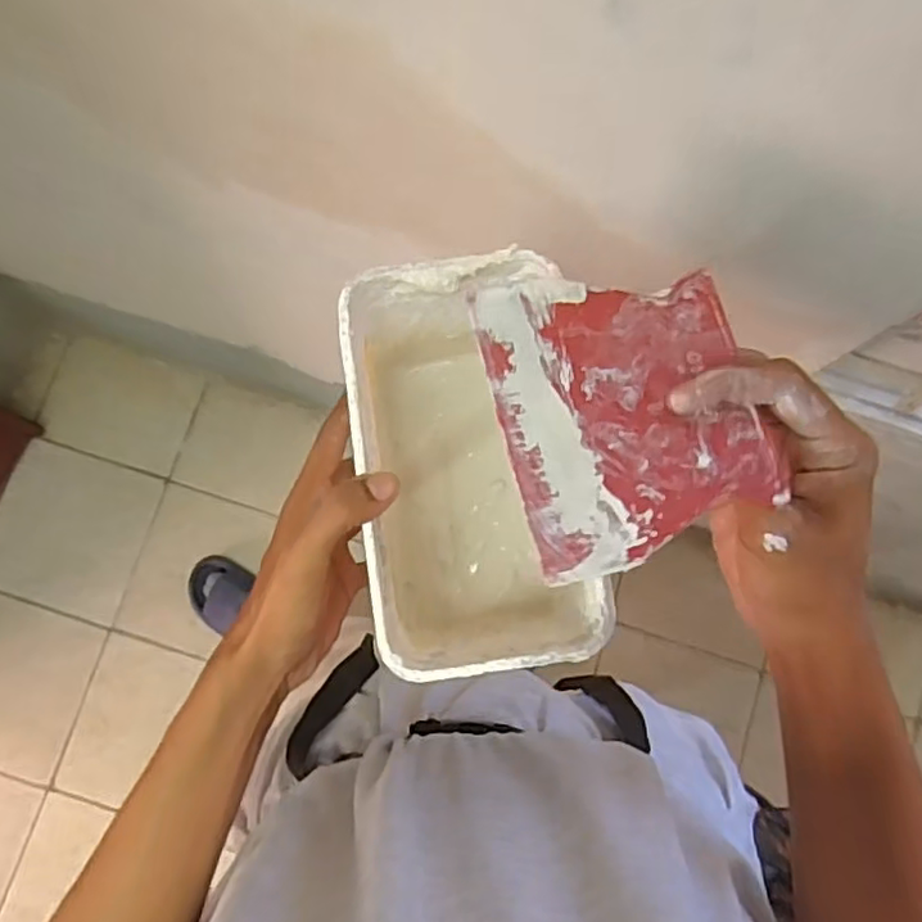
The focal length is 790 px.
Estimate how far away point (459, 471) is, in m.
0.381
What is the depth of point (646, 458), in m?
0.317
